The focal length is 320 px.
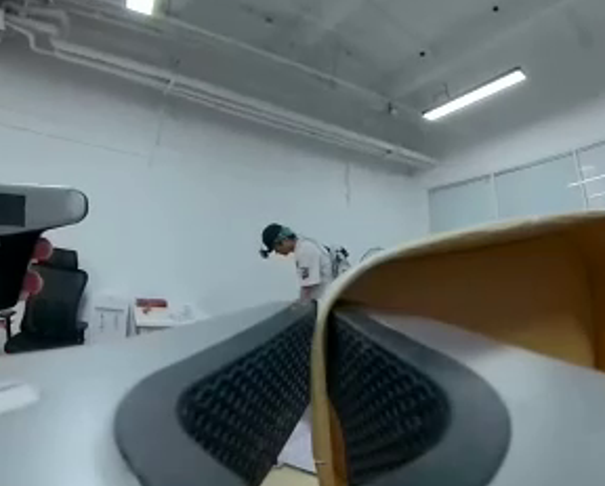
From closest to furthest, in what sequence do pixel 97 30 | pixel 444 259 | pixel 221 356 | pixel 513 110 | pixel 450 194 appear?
pixel 221 356, pixel 444 259, pixel 97 30, pixel 513 110, pixel 450 194

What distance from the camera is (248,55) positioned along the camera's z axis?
327.9cm

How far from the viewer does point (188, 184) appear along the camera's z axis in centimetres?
338.8

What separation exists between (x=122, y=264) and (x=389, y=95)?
4150 mm

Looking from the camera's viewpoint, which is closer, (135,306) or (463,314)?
(463,314)

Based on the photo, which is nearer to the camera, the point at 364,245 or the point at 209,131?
the point at 209,131

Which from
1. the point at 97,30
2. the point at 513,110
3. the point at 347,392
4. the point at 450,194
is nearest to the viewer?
the point at 347,392

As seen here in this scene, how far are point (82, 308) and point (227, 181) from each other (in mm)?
1989

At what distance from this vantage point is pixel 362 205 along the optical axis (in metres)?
4.54

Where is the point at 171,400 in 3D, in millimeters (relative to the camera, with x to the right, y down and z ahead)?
(-26, 32, 63)

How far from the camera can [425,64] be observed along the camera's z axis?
12.211 ft

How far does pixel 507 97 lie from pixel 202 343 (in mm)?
5187

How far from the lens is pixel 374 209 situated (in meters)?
4.64

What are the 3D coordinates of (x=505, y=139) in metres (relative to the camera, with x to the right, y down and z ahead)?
(2.918, -1.351, 3.844)

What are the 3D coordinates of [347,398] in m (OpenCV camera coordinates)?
(0.014, 0.052, 0.106)

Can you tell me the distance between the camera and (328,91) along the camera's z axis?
13.384ft

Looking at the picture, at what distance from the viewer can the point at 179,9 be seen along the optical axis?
2.88m

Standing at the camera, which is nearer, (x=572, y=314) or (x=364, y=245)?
(x=572, y=314)

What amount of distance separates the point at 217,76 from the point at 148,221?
1.81 metres

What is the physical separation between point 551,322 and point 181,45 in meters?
4.04

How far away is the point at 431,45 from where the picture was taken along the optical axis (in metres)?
3.34

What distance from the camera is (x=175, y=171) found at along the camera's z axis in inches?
130.94

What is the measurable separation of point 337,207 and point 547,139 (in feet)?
9.87
